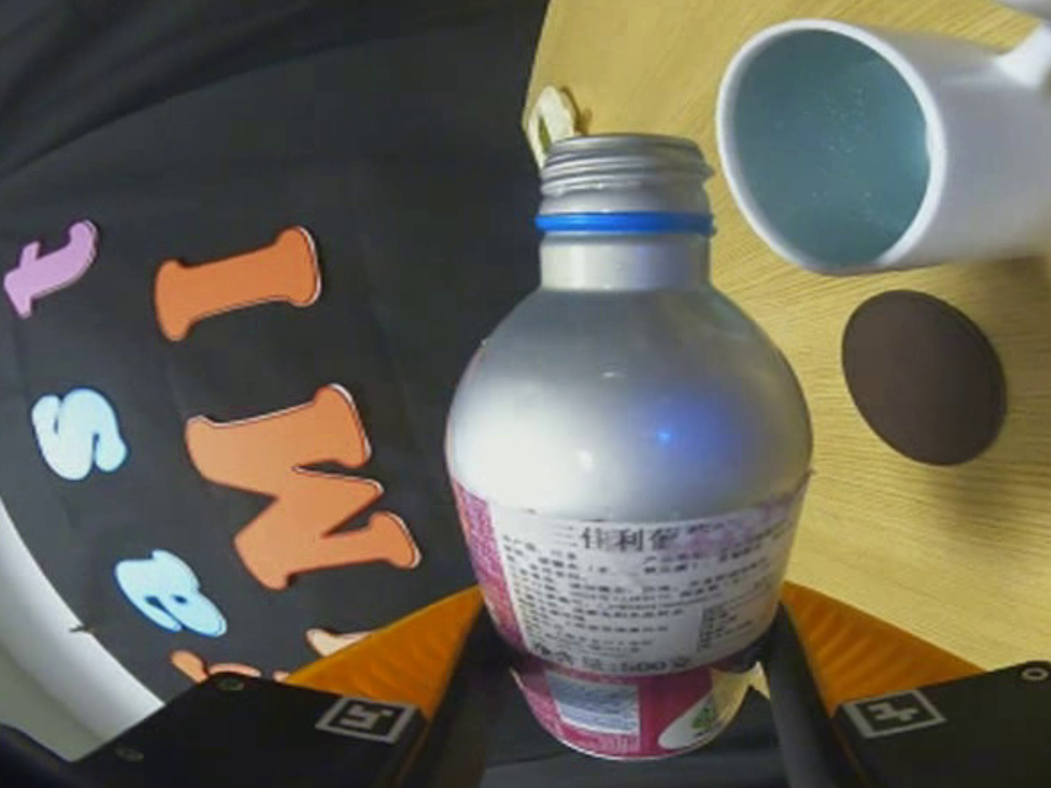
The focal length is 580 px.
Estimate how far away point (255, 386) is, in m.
0.612
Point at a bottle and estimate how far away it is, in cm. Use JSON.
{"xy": [626, 413], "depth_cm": 7.8}
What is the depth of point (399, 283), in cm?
65.1
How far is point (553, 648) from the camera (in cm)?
9.5
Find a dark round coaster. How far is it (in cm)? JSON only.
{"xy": [927, 386], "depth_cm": 19.7}
